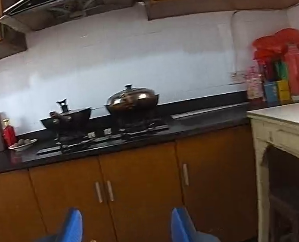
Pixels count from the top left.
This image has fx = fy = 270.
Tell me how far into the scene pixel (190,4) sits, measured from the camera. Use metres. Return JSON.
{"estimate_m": 1.55}
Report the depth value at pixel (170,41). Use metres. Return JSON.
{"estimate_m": 1.78}
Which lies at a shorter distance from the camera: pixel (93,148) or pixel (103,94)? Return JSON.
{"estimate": "pixel (93,148)"}
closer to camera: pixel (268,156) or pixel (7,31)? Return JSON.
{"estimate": "pixel (268,156)"}
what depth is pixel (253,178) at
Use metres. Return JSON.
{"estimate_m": 1.29}
